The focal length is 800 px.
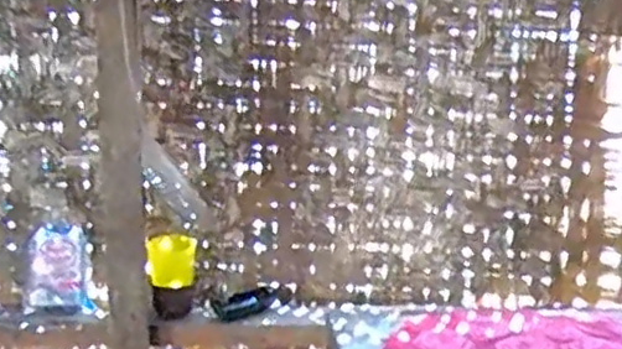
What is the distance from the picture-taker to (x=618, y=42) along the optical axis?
4.387 ft

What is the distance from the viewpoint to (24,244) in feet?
4.472

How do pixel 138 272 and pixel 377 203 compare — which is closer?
pixel 138 272

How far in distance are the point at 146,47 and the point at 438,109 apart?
19.69 inches

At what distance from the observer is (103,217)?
1.285 m

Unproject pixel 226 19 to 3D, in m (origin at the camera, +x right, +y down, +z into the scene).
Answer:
(-0.137, -0.252, 1.287)

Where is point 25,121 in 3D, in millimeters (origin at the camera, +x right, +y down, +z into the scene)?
(-456, -84, 1275)

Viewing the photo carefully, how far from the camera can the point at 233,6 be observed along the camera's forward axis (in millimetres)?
1289

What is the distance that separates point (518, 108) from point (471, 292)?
1.082ft

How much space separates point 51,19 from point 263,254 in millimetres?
523

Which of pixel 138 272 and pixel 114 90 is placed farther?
pixel 138 272

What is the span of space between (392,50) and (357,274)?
398 millimetres

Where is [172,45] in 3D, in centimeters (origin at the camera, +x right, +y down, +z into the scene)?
(-22.6, -21.2, 130.4)

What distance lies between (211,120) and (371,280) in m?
0.399

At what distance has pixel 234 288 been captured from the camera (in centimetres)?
140.8

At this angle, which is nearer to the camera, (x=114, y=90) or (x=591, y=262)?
(x=114, y=90)

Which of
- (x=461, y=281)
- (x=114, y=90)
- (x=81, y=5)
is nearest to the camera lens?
(x=114, y=90)

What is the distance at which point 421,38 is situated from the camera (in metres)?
1.340

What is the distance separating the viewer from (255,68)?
132.4 cm

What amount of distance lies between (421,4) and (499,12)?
135mm

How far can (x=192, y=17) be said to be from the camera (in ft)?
4.169

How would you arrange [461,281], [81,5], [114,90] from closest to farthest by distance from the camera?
[114,90]
[81,5]
[461,281]

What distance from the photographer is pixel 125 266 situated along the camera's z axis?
1.277 m
